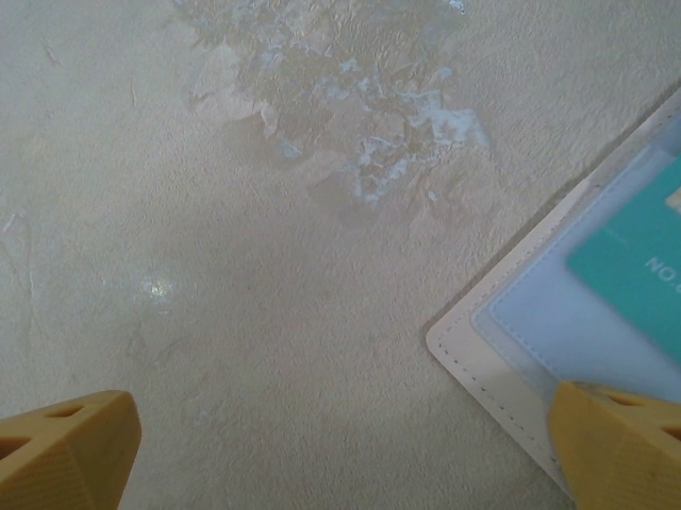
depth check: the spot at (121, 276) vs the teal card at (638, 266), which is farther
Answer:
The spot at (121, 276).
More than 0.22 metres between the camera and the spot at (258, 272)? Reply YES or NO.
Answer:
NO.
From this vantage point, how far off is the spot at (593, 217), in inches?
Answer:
Approximately 4 inches.
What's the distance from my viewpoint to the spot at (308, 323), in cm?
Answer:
Approximately 12 centimetres.
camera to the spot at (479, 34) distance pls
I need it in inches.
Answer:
Approximately 5 inches.
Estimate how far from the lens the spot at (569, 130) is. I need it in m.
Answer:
Approximately 0.11 metres.
